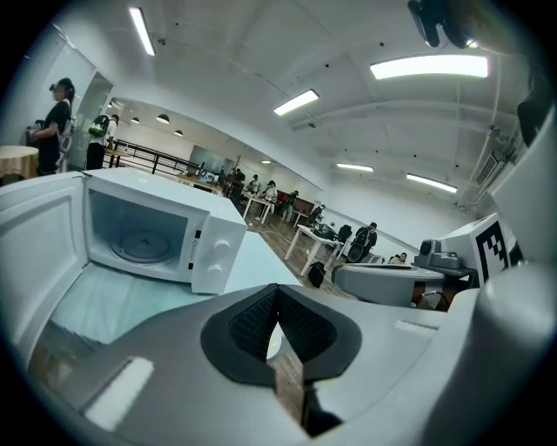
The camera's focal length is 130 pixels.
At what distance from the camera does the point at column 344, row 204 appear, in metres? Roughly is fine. Maybe 5.07 metres.
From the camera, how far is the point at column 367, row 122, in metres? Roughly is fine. Estimated at 2.20 metres.
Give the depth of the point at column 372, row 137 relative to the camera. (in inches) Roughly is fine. Close to 100 inches.
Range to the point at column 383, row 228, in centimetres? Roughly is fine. About 386 centimetres.
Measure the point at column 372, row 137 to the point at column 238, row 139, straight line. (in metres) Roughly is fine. I get 3.55 metres.
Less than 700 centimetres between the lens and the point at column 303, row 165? Yes
